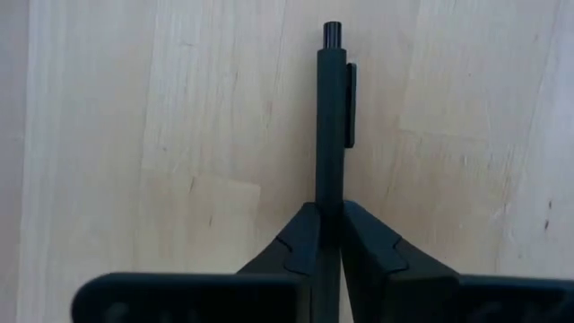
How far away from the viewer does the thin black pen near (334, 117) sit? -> Approx. 9.7 cm
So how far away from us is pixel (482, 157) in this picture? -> Approx. 10.2 cm
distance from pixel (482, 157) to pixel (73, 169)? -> Approx. 14.9 cm
